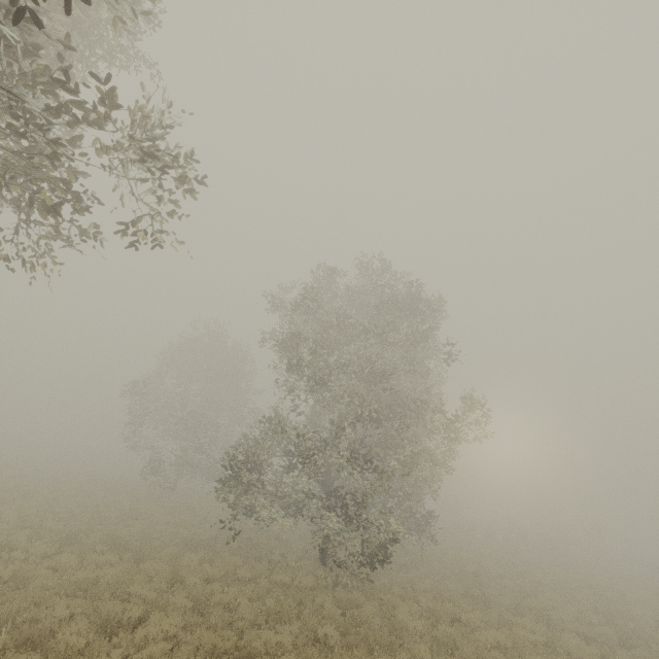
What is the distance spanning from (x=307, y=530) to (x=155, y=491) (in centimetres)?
1492

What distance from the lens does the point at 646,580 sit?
26.6 metres

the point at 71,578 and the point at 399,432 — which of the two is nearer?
the point at 71,578

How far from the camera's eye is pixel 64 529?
15172mm

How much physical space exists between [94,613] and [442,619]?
10.5 meters

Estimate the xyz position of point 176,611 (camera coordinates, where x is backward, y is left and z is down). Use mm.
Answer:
(-8914, 4137, 7619)

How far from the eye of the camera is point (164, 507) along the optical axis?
22594mm

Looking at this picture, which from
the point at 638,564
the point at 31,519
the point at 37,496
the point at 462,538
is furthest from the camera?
the point at 638,564

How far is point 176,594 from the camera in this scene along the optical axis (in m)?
10.2

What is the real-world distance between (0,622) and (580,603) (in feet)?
75.6

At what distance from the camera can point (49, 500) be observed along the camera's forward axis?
19047mm

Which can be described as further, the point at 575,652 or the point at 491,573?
the point at 491,573

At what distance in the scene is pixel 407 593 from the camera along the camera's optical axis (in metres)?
13.4

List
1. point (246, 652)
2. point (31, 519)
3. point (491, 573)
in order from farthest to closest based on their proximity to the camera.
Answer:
point (491, 573), point (31, 519), point (246, 652)

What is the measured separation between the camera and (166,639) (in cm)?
793

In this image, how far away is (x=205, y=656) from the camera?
7703 mm

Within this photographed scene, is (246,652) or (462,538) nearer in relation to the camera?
(246,652)
